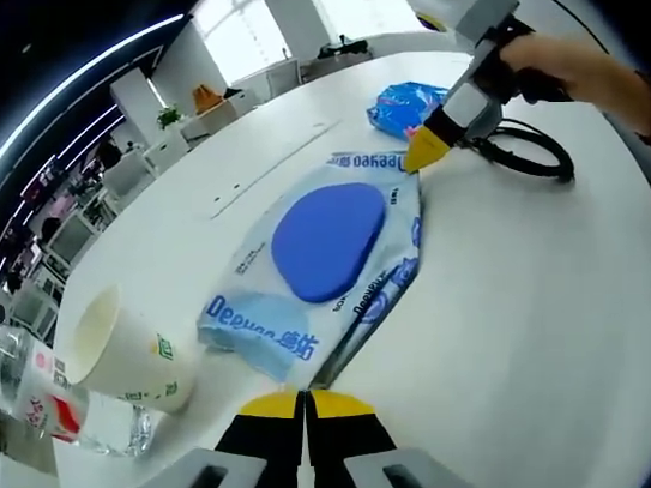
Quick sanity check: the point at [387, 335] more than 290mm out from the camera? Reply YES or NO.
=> NO
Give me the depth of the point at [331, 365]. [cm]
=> Approx. 13.4cm
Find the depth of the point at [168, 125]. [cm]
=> Approx. 261.8cm
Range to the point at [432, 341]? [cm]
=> Approx. 13.0cm
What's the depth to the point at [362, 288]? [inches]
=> Approx. 6.2in
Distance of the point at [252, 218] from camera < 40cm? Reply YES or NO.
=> YES
